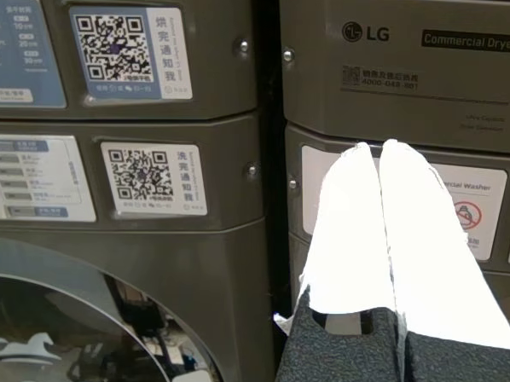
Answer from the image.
[request] From this photo, how wide is the QR sticker located at (114, 46)? Roughly is fine.
[reply] It's about 6 centimeters across.
